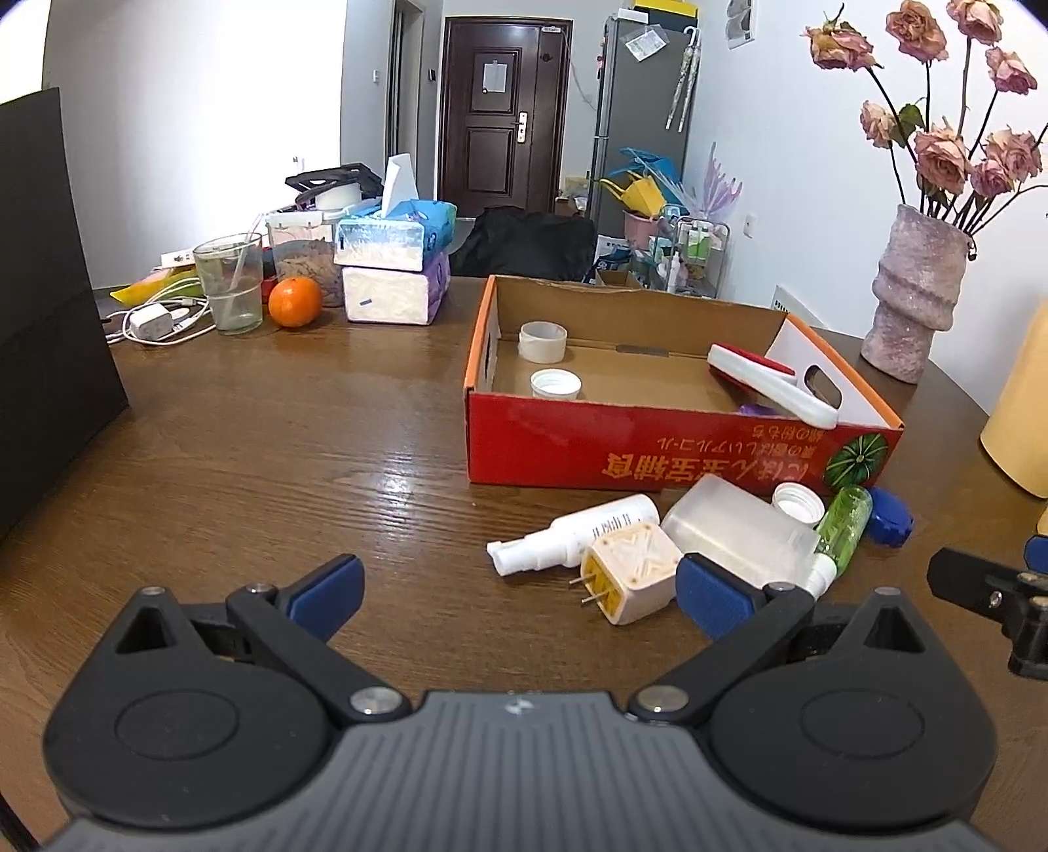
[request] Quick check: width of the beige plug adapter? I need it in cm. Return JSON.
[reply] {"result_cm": 5.2}
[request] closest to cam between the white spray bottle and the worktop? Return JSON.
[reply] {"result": "white spray bottle"}
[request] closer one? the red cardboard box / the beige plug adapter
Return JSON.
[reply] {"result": "beige plug adapter"}
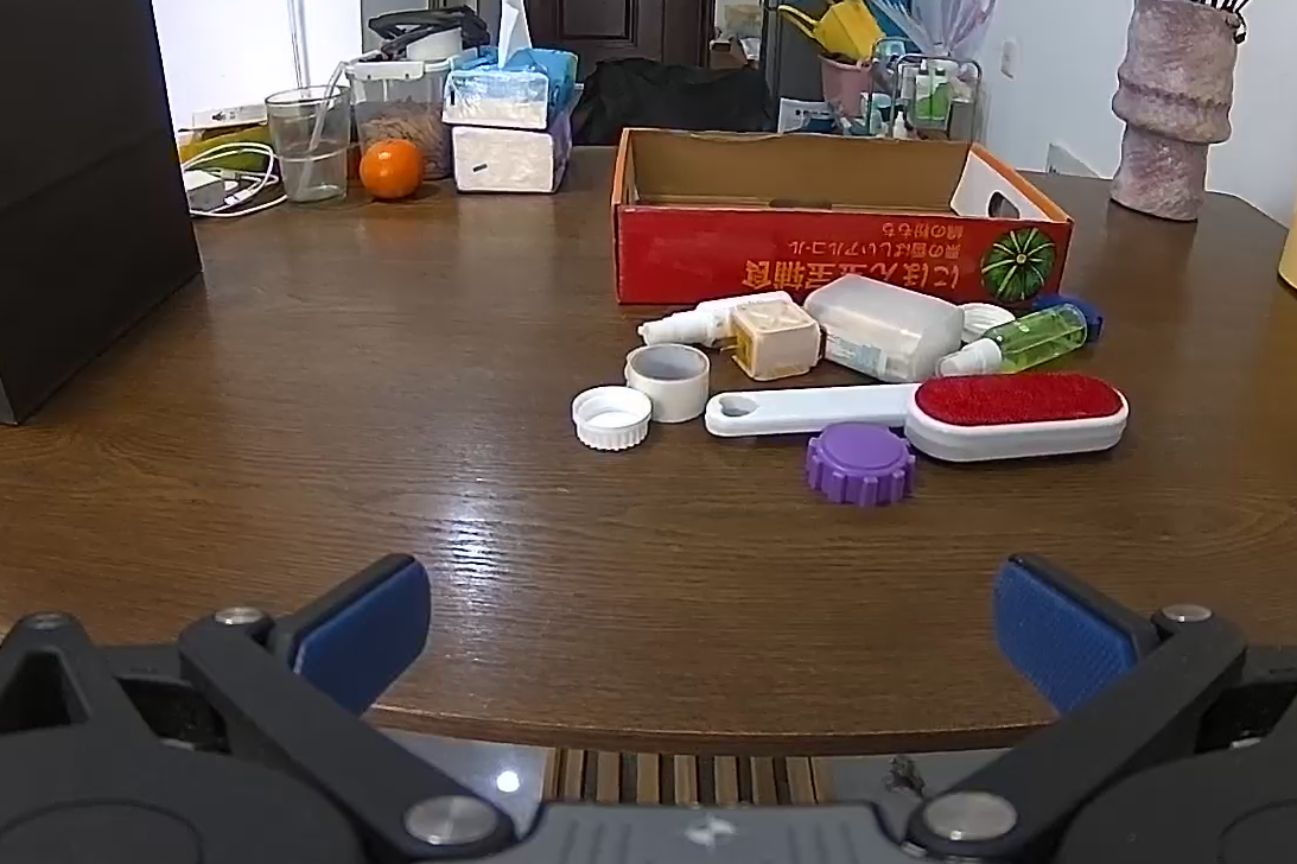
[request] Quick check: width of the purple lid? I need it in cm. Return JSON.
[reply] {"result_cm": 5.3}
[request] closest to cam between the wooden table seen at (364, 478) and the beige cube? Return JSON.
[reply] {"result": "wooden table"}
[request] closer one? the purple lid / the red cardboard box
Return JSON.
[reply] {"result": "purple lid"}
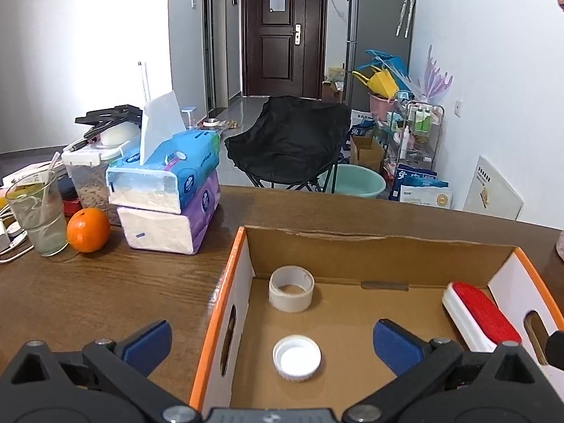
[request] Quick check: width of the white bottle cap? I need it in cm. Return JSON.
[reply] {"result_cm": 4.2}
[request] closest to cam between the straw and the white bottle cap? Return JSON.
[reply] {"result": "white bottle cap"}
